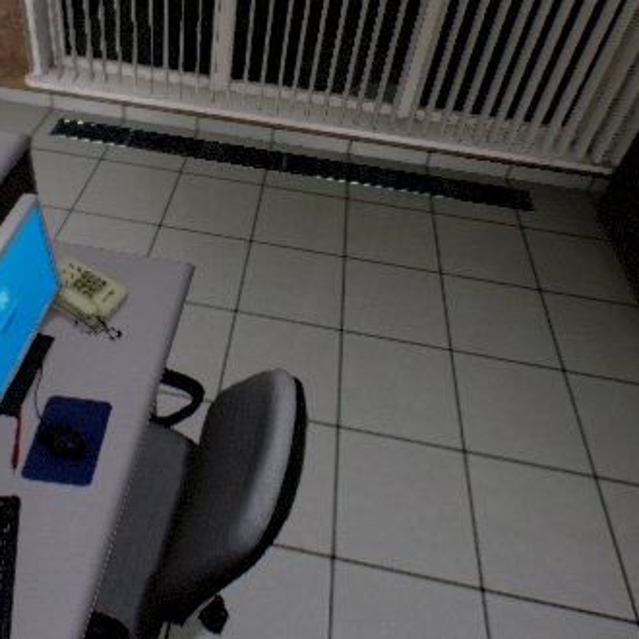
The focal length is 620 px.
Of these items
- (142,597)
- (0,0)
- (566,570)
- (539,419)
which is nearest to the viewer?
(142,597)

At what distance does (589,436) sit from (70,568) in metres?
2.20

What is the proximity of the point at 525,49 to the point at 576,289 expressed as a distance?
1.29 metres

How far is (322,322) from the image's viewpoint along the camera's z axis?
3011mm

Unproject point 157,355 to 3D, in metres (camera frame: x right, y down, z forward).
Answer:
(-0.47, 0.09, 1.78)

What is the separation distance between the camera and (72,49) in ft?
11.1

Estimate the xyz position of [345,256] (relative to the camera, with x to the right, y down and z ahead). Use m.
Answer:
(0.13, -0.35, 3.33)

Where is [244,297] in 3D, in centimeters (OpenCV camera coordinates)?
(-37, -12, 302)

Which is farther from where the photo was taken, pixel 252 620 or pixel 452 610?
pixel 452 610

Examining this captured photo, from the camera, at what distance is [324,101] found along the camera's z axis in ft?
11.8

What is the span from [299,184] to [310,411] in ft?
5.01

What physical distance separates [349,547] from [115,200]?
210cm

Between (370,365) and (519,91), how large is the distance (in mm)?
2086

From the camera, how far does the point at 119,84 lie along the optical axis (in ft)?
11.5

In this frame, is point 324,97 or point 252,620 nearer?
point 252,620

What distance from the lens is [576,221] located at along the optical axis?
3866 mm

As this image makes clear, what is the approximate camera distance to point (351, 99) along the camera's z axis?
3842 mm

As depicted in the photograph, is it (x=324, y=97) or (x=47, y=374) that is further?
(x=324, y=97)

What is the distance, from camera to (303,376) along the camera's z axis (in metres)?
2.80

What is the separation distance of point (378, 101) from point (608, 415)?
6.38 feet

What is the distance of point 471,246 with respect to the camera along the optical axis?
356cm

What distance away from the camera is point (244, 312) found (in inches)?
117

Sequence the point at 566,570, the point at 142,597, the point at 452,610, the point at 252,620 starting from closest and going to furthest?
the point at 142,597
the point at 252,620
the point at 452,610
the point at 566,570
